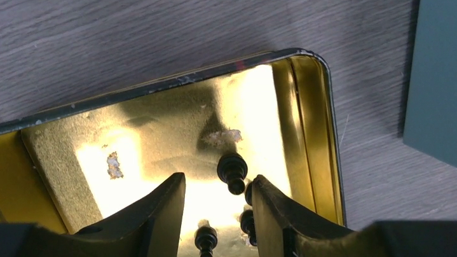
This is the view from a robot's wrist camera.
If I wanted my jaws lined up with the shallow gold tin tray at (58, 166), how far would I slide sideways?
=> 10.0cm left
Advance the TCP 3.3cm along its approach direction: would it remain short of the shallow gold tin tray at (58, 166)? Reply YES or NO.
=> NO
